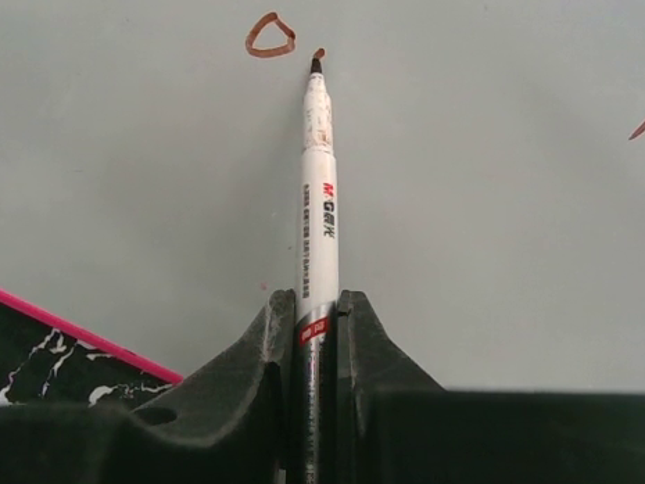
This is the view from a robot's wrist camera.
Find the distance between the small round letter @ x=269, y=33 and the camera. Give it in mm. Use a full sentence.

The distance from the camera to the small round letter @ x=269, y=33 is 174 mm.

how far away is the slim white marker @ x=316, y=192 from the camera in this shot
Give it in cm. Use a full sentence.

The estimated depth of the slim white marker @ x=316, y=192 from the camera is 14.7 cm.

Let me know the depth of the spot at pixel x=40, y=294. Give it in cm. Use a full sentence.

Along the camera's viewing axis, the spot at pixel x=40, y=294 is 24.7 cm out.

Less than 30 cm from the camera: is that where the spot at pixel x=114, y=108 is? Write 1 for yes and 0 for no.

1

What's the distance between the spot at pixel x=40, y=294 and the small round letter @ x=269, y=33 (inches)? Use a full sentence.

A string stretched from the spot at pixel x=40, y=294 to the small round letter @ x=269, y=33 would measure 5.8 in.

